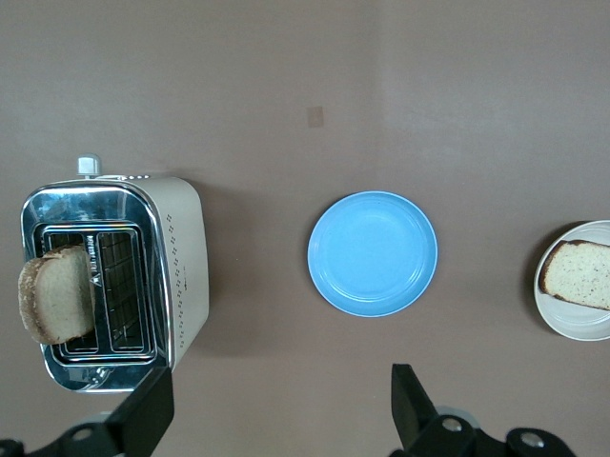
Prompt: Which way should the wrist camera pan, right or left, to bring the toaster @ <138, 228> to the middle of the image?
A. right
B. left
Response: B. left

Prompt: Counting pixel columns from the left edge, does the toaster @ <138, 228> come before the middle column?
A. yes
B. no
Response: A. yes

